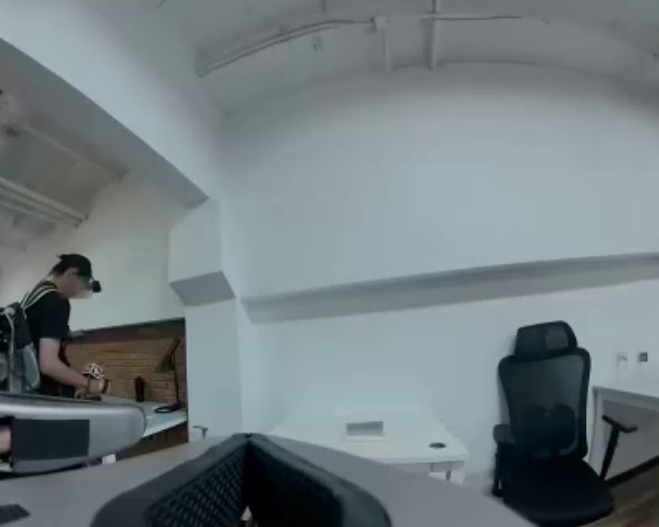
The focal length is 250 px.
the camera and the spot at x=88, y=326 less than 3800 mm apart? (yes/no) Yes
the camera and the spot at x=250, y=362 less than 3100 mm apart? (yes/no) Yes
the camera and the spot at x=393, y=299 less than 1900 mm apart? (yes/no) Yes
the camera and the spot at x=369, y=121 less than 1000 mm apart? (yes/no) No
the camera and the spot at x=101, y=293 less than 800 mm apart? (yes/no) No
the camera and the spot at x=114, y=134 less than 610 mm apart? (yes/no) No
